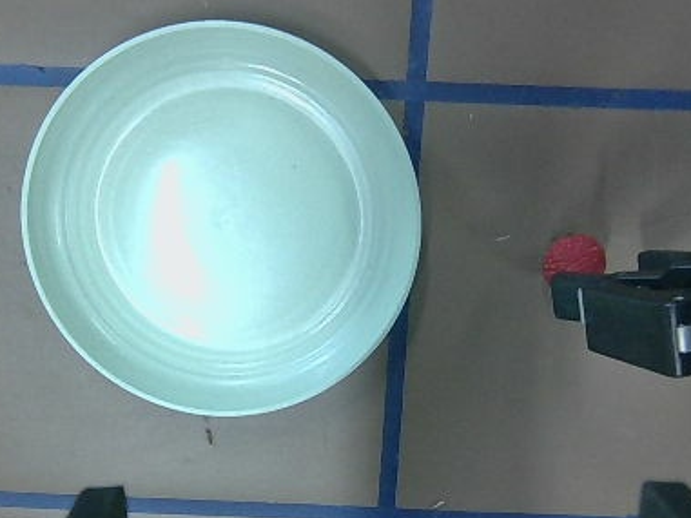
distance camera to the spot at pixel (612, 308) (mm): 317
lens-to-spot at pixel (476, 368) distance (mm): 466
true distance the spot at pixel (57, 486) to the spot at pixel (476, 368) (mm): 249
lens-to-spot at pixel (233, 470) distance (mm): 478
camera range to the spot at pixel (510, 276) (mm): 454
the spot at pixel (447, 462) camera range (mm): 478
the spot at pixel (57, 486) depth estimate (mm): 480
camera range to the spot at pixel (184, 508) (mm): 483
